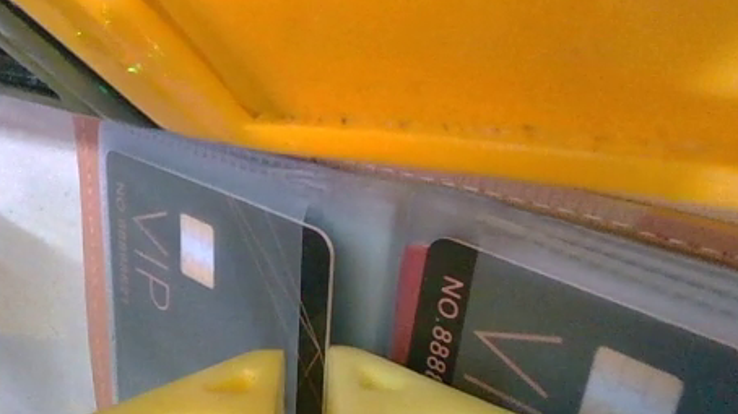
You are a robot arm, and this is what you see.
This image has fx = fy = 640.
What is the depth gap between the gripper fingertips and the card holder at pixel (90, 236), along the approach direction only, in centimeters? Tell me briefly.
Something like 5.0 cm.
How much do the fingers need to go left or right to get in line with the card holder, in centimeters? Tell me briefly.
Should be 4.8 cm left.
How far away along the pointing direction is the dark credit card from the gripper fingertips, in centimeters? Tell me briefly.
2.5 cm forward.
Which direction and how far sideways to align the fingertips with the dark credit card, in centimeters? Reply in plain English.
1.7 cm left to line up with the dark credit card.
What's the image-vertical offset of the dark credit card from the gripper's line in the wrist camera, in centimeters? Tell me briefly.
You need 0.2 cm up.
